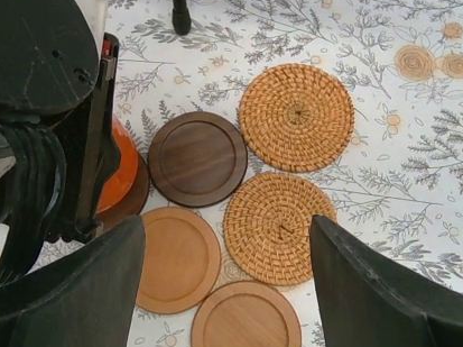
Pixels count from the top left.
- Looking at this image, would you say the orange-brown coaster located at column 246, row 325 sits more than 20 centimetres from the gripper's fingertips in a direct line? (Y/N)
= Y
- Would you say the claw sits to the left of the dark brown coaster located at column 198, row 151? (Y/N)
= N
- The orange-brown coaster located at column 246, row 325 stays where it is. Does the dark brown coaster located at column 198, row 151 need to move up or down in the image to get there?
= down
